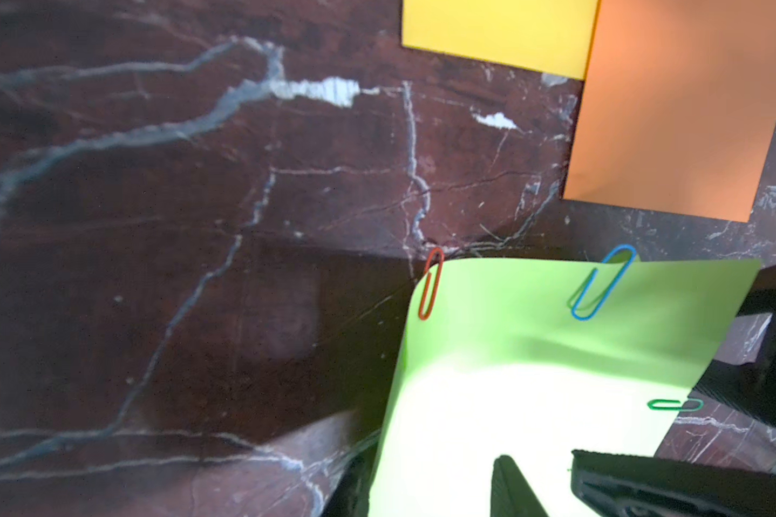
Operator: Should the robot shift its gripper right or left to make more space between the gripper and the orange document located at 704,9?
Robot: left
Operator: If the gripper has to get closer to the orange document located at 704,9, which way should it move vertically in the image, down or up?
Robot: up
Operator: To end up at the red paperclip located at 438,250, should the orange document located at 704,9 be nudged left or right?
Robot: left
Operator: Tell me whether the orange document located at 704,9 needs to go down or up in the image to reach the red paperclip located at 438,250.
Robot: down
